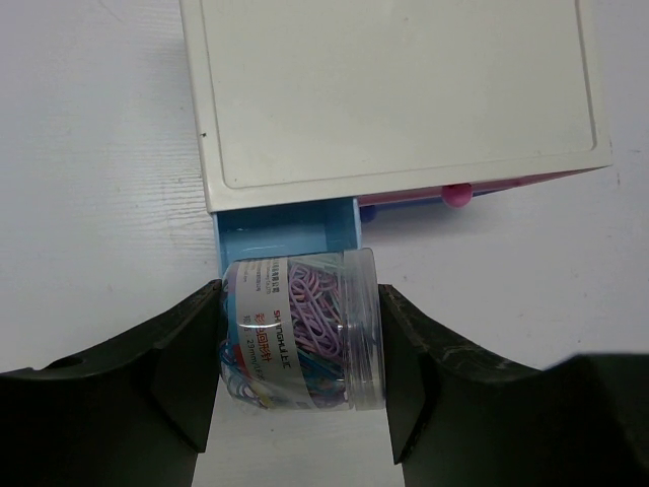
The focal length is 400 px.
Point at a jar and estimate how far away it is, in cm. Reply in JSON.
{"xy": [302, 345], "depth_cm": 12.6}
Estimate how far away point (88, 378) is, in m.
0.060
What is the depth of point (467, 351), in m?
0.083
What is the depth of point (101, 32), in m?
0.330
